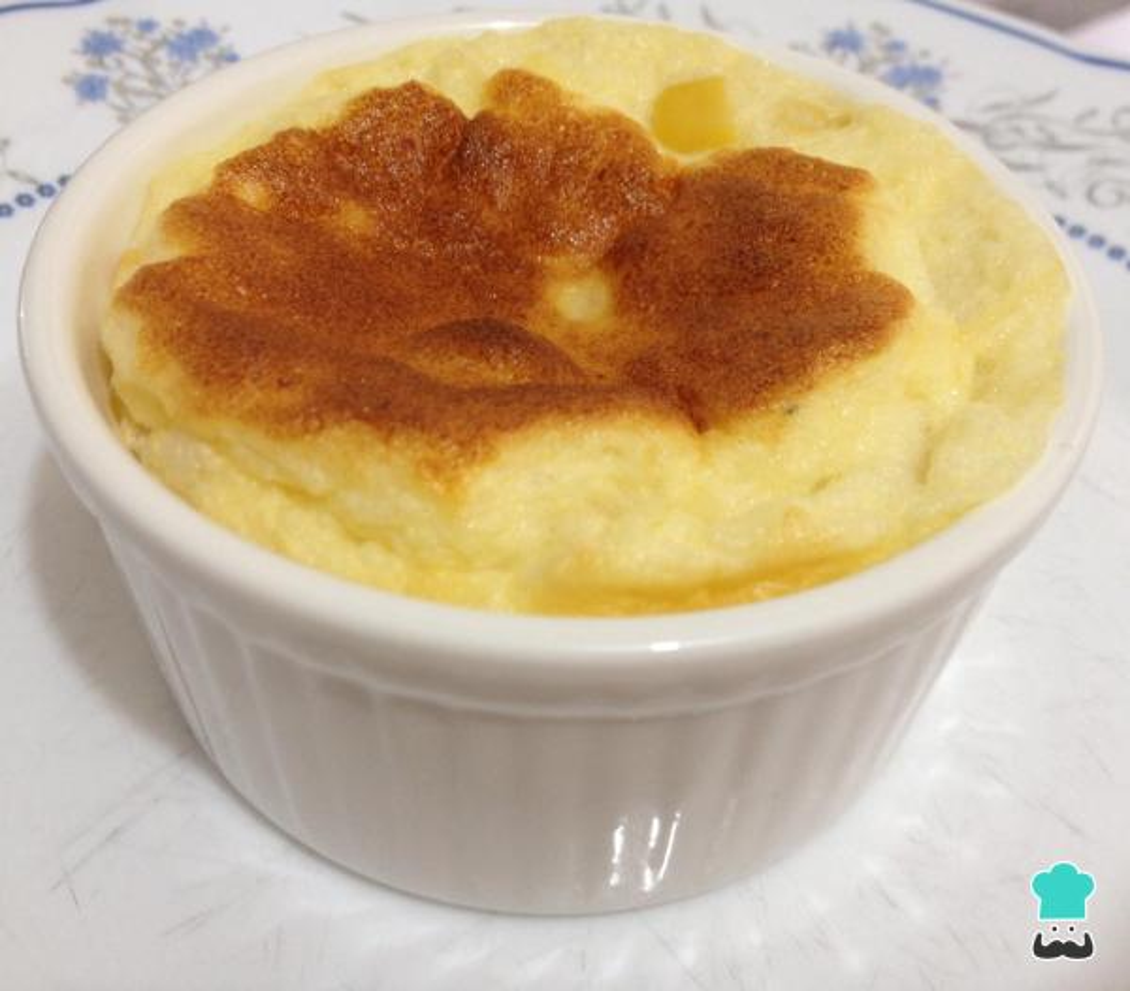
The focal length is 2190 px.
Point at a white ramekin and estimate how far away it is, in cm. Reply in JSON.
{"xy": [486, 686], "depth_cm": 17.5}
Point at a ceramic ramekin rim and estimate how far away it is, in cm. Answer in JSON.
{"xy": [494, 630], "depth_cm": 17.3}
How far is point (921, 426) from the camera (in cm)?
19.5
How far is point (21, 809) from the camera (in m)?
0.206
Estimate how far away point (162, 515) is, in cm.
18.1
